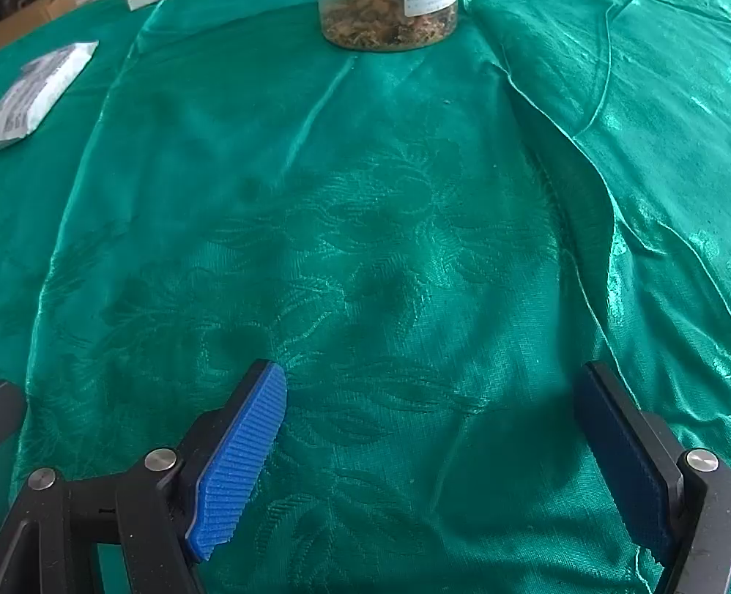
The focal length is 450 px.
Quick one: depth of the surface at (283, 403)?

~11.8 centimetres

How far from the camera would you say the surface at (502, 514) is?

~9.9 centimetres

Out of the surface at (707, 138) and the surface at (725, 34), which one is the farther away?

the surface at (725, 34)

If you measured from the camera, how much farther would the surface at (679, 256) be than the surface at (480, 515)?

~2.9 centimetres

Find the distance between the surface at (490, 513) and the camera.

~10.0 centimetres

